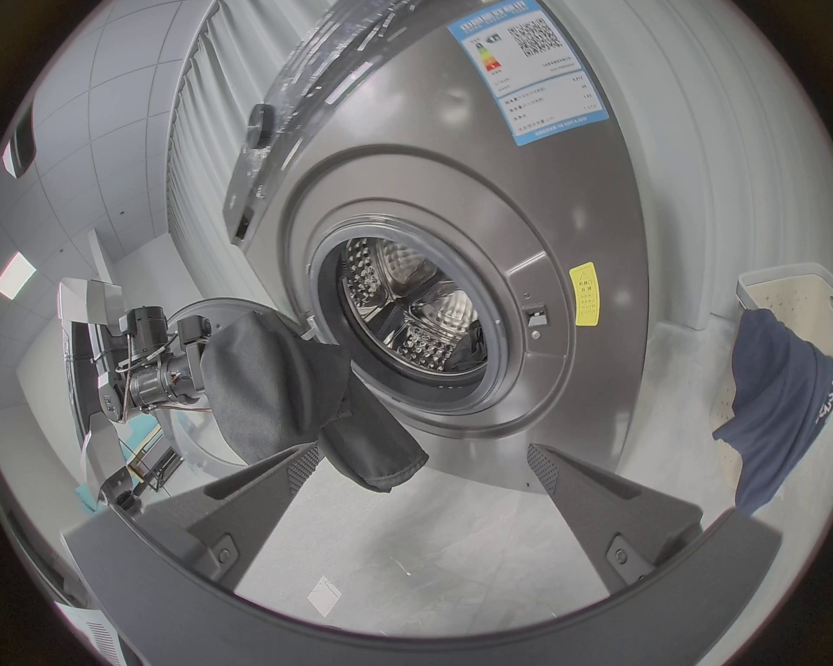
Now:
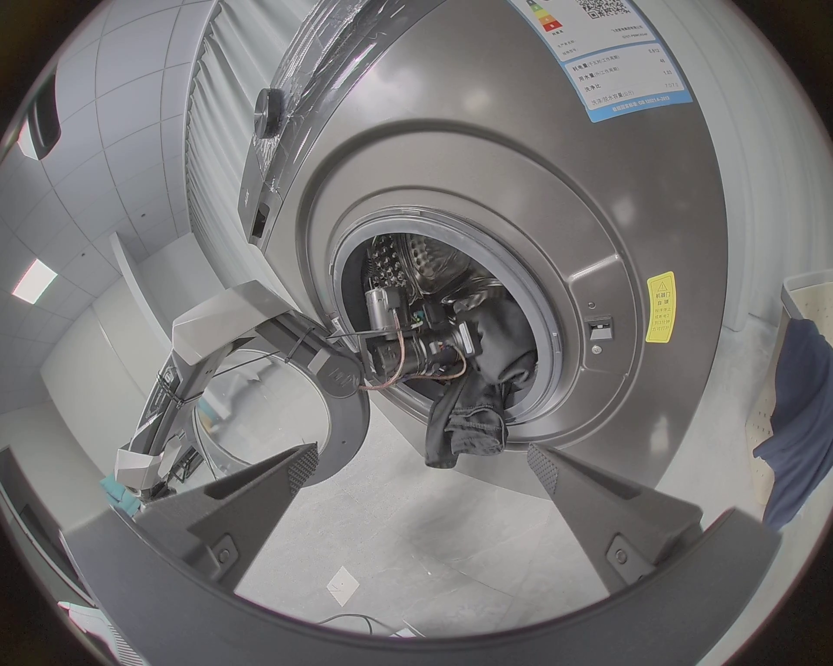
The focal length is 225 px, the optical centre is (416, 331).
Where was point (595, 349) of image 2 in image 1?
[534, 334]
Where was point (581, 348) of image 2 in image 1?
[522, 334]
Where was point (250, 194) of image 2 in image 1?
[236, 197]
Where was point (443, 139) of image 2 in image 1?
[404, 161]
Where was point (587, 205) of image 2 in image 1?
[516, 212]
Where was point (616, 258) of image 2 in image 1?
[543, 254]
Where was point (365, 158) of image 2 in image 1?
[342, 172]
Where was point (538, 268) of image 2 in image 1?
[481, 265]
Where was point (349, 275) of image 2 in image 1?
[325, 275]
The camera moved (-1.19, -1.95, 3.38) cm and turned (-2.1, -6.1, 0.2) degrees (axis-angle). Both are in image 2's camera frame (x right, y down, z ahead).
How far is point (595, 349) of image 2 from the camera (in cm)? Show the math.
Same point in image 1: (534, 334)
Lens distortion: too large to triangulate
Estimated depth ≈ 15.8 cm
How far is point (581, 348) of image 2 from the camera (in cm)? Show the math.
Same point in image 1: (522, 334)
Lens distortion: too large to triangulate
Estimated depth ≈ 16.7 cm
